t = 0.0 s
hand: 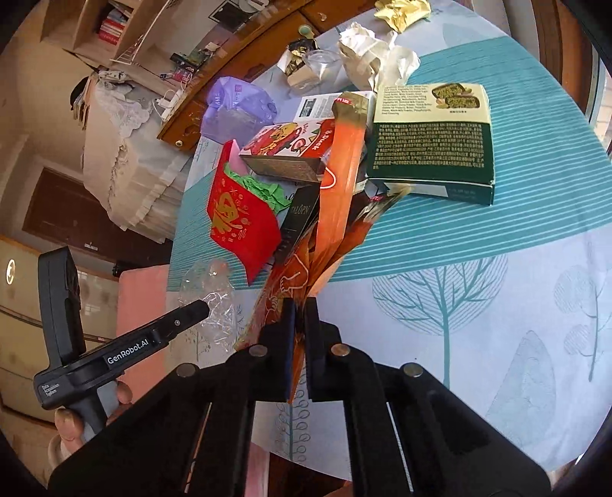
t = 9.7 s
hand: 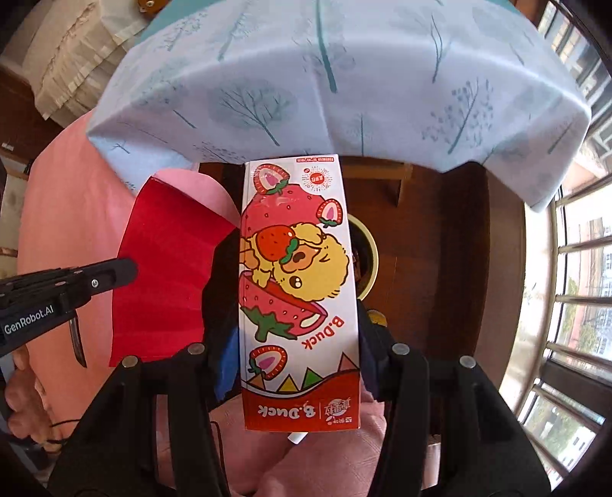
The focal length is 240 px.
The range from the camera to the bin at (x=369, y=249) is 53.2 centimetres.
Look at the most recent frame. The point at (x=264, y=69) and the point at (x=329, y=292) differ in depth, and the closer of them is the point at (x=329, y=292).
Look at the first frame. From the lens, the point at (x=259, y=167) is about 24.5 centimetres away.
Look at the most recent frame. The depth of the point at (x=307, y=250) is 11.0 centimetres.
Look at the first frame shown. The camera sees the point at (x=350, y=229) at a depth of 14.9 centimetres.
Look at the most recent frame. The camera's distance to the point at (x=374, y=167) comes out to 58.1 centimetres.
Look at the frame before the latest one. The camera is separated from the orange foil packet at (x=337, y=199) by 13.9 centimetres.
